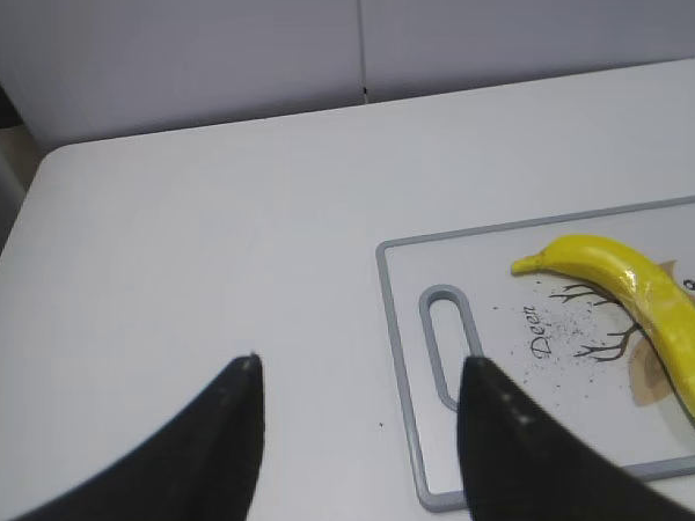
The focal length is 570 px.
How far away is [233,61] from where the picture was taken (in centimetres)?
62.0

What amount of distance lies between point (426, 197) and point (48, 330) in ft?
1.183

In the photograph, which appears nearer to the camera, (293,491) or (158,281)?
(293,491)

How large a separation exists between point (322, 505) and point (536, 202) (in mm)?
324

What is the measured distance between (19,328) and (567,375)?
1.492ft

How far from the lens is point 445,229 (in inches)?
20.45

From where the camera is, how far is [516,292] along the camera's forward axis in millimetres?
464

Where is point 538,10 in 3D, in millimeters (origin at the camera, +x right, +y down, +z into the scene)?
(204, -268, 607)

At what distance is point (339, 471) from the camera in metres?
0.396

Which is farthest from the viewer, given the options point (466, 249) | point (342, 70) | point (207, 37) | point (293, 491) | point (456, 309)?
point (342, 70)

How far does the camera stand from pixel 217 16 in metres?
0.581

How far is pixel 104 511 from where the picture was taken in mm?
67

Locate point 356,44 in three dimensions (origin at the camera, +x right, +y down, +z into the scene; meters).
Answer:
(0.009, -0.236, 0.618)

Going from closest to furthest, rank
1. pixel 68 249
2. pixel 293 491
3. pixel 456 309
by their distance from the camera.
pixel 293 491, pixel 456 309, pixel 68 249

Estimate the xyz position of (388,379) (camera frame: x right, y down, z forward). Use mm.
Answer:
(31, 90, 434)

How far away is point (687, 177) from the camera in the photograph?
526 mm

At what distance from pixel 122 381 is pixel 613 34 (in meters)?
0.617

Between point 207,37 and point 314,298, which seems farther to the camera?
point 207,37

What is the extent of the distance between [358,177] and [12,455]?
376mm

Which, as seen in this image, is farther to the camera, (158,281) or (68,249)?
(68,249)

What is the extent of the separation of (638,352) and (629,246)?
10.3 centimetres

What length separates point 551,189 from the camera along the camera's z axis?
53.7 cm

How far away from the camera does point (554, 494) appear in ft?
0.234
